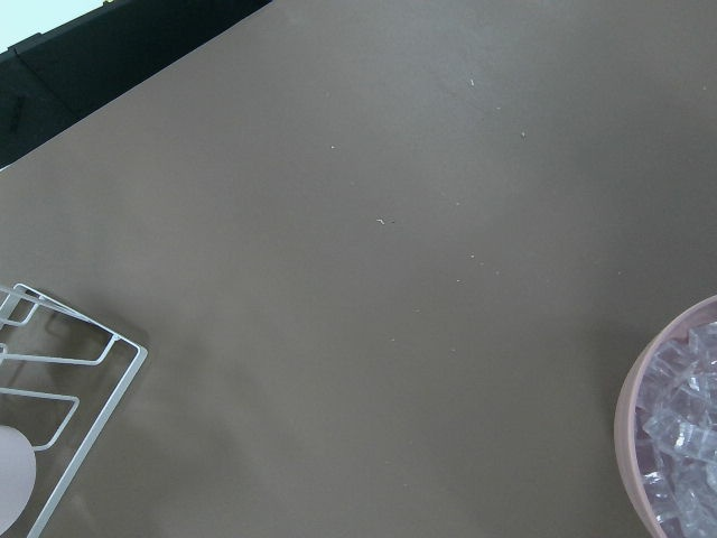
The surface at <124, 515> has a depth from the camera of 40 centimetres.
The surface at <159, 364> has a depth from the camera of 43 centimetres.
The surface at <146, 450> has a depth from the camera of 41 centimetres.
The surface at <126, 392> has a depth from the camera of 42 centimetres.
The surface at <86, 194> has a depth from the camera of 48 centimetres.
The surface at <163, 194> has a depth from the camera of 48 centimetres.
